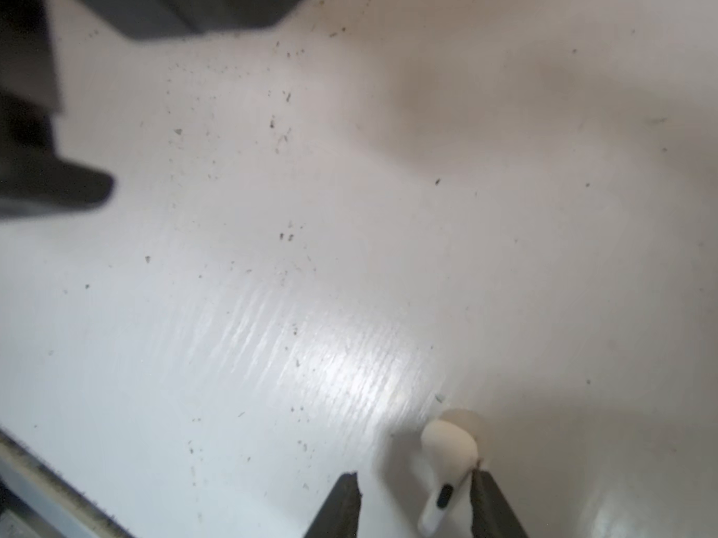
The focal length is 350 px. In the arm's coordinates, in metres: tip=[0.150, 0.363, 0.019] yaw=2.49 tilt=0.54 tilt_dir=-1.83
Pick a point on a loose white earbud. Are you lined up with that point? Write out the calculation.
Loose white earbud: pixel (448, 454)
Going straight down, the gripper lands at: (419, 475)
Offset right in the image ≈ 0.009 m
Offset up in the image ≈ 0.008 m
Image right, in the arm's axes = (cos(yaw), sin(yaw)) = (cos(2.49), sin(2.49)) = (-0.795, 0.606)
Image up, in the arm's axes = (-sin(yaw), cos(yaw)) = (-0.606, -0.795)
Move = offset right * image right + offset up * image up = 0.009 * (-0.795, 0.606) + 0.008 * (-0.606, -0.795) = (-0.012, -0.001) m
Goal = tip + move = (0.150, 0.363) + (-0.012, -0.001) = (0.138, 0.362) m
Length of the move = sqrt((-0.012)^2 + (-0.001)^2) = 0.012 m
Lined up (within 0.02 m)? 0.012 < 0.02, so yes
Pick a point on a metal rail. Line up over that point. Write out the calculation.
Metal rail: pixel (64, 498)
Going straight down, the gripper lands at: (419, 475)
Offset right in the image ≈ -0.143 m
Offset up in the image ≈ -0.024 m
Image right, in the arm's axes = (cos(yaw), sin(yaw)) = (cos(2.49), sin(2.49)) = (-0.795, 0.606)
Image up, in the arm's axes = (-sin(yaw), cos(yaw)) = (-0.606, -0.795)
Move = offset right * image right + offset up * image up = -0.143 * (-0.795, 0.606) + (-0.024) * (-0.606, -0.795) = (0.128, -0.068) m
Goal = tip + move = (0.150, 0.363) + (0.128, -0.068) = (0.278, 0.295) m
Length of the move = sqrt(0.128^2 + (-0.068)^2) = 0.145 m
Already lined up (within 0.02 m)? 0.145 >= 0.02, so no
